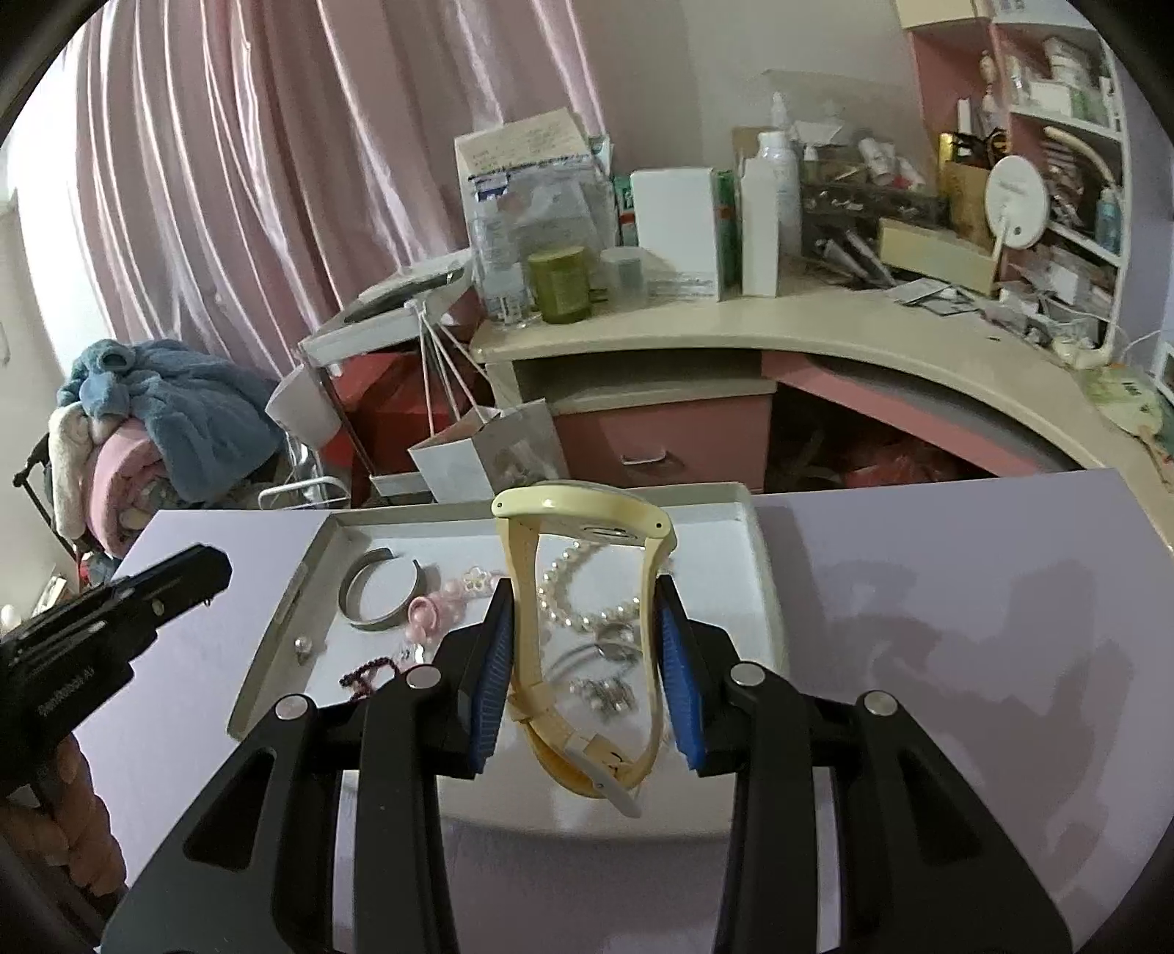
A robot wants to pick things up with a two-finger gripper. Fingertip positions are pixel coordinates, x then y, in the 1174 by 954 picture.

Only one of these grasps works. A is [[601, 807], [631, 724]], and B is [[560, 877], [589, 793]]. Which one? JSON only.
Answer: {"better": "B", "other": "misses"}

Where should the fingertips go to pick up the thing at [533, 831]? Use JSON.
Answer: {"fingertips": [[604, 865], [608, 809]]}

